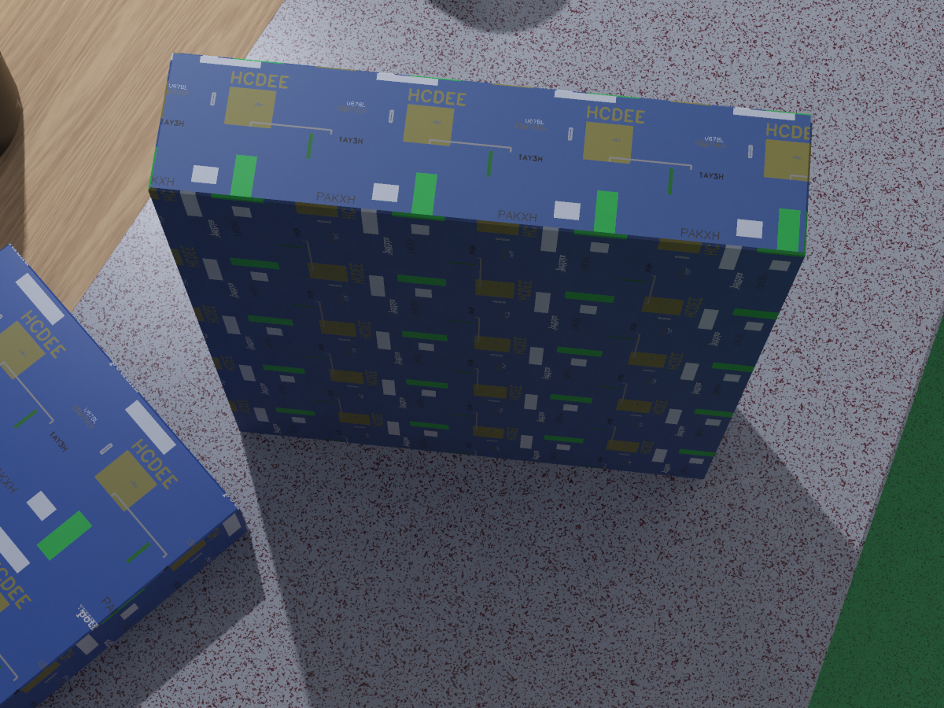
Prompt: If you measured from the camera, how much farther would pixel (33, 669) be than the box at (478, 258)?
Response: 0.16 meters

Prompt: Say which is nearer to the lens: pixel (87, 636) or pixel (731, 100).
Response: pixel (87, 636)

Prompt: So how far away from us is pixel (157, 515) in this picture?
Response: 0.86 meters

Prompt: Depth estimate for pixel (359, 443), please.
Response: 0.92 meters

